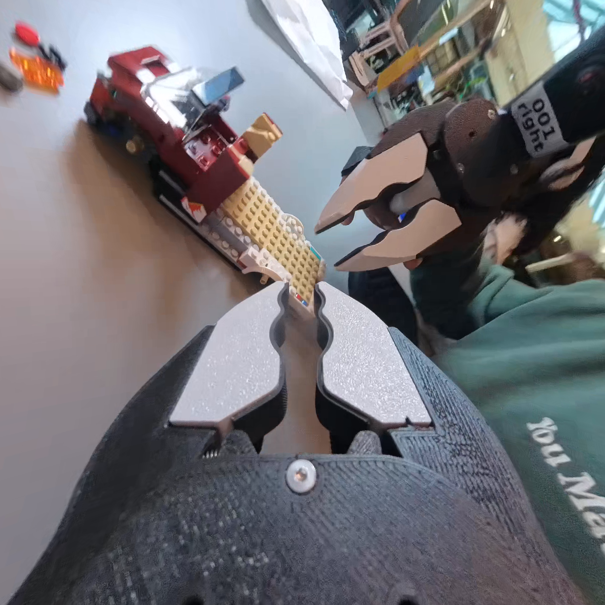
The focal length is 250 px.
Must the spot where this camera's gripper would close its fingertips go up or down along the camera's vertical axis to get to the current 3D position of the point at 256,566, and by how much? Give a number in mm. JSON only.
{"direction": "down", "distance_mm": 50}

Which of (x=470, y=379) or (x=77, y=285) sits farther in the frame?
(x=470, y=379)

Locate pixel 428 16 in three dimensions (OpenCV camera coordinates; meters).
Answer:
(0.430, -0.975, 0.865)

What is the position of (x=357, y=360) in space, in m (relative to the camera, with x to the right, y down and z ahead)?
(0.017, 0.019, 0.081)

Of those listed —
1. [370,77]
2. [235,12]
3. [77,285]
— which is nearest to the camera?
[77,285]

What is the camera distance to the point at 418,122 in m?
0.169

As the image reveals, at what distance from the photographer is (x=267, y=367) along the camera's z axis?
78 millimetres

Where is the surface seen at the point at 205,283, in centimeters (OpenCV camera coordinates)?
(-6.1, -1.2, 16.0)

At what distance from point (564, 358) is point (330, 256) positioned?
25.4 cm

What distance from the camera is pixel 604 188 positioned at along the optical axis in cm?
386.1

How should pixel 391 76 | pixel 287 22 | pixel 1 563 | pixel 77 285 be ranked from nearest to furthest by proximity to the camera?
pixel 1 563, pixel 77 285, pixel 287 22, pixel 391 76

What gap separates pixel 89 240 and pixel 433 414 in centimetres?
15.5

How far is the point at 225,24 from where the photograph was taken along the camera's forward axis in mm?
258

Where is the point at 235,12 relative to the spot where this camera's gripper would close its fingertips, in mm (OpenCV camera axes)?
(-74, -312, 137)

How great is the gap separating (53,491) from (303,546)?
0.343 feet

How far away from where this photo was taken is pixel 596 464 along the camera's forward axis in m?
0.181

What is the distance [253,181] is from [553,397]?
12.61 inches

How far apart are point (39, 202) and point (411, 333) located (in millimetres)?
395

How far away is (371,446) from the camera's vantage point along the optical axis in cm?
5.8

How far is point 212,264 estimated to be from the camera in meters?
0.168

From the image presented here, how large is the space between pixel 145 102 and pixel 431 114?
17.1 cm

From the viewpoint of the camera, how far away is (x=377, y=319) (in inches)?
3.93

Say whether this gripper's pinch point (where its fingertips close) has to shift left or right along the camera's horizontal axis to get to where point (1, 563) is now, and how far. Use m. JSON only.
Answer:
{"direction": "left", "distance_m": 0.093}

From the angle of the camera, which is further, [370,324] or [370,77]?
[370,77]

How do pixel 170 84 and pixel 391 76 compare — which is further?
pixel 391 76

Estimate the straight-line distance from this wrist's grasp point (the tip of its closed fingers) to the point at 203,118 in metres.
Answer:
0.113

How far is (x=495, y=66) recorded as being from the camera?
14.516ft
